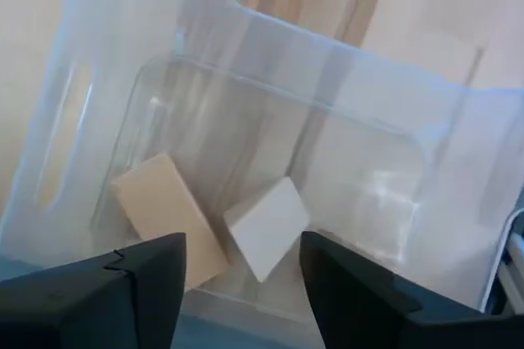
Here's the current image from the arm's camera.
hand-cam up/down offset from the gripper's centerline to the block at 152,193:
Up: 0.1 centimetres
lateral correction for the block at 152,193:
Left
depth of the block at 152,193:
15.5 centimetres
